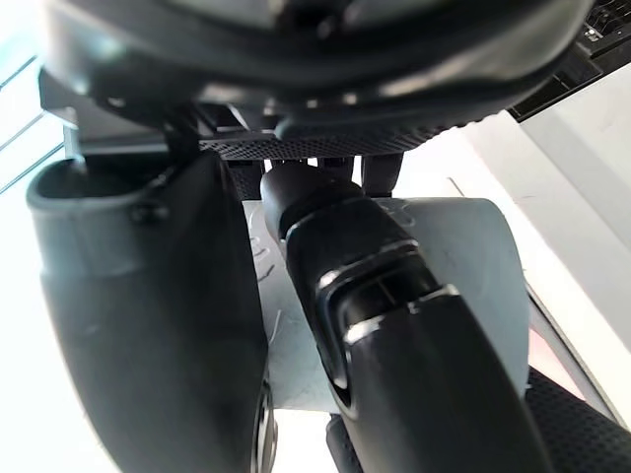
distance from camera to the spot at pixel <518, 83>: 5.2cm.
sensor-to-spot at pixel <408, 283> distance: 5.5cm.
farther from lens, the spot at pixel <532, 208> or the spot at pixel <149, 22>: The spot at pixel <532, 208>.
